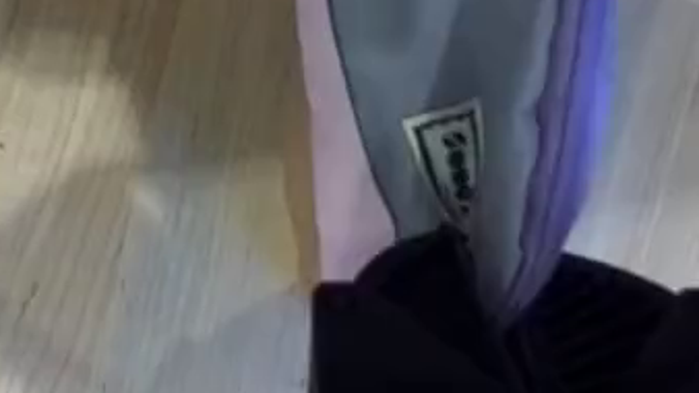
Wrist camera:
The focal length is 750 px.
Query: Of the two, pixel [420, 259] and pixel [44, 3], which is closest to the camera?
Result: pixel [420, 259]
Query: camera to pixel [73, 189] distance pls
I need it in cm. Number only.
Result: 21.2
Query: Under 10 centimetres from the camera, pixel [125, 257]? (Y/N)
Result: N
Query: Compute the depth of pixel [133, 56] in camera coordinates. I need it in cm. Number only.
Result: 21.4
